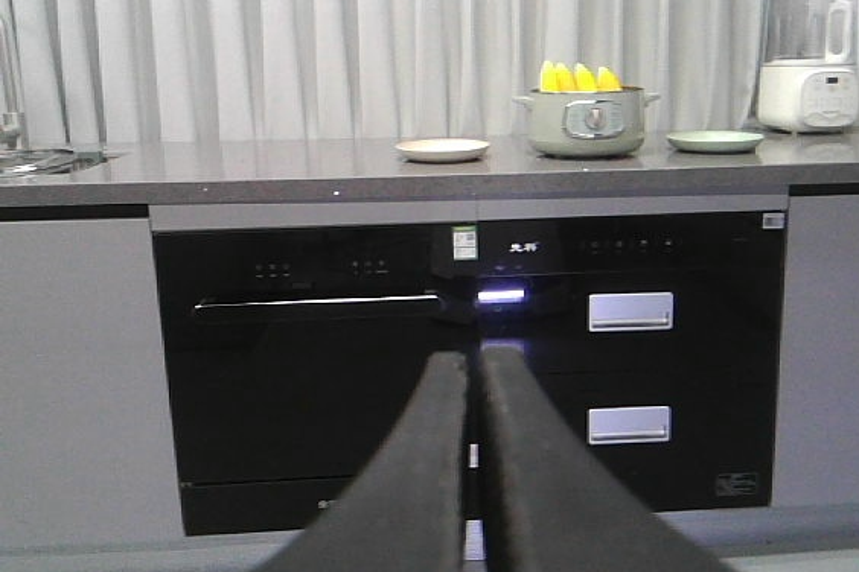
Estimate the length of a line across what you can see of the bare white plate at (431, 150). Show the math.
Actual span ~ 17.6 cm
Endpoints: (398, 150), (486, 150)
Apparent span = 486 - 398 = 88 px
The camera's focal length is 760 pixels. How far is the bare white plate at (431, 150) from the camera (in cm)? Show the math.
Distance = focal length * actual span / apparent span = 760 * 17.6 / 88 = 152.0 cm
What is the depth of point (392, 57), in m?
1.930
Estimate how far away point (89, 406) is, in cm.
141.0
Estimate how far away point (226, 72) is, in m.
1.914
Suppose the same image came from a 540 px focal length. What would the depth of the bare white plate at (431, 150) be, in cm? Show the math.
Distance = focal length * actual span / apparent span = 540 * 17.6 / 88 = 108.0 cm
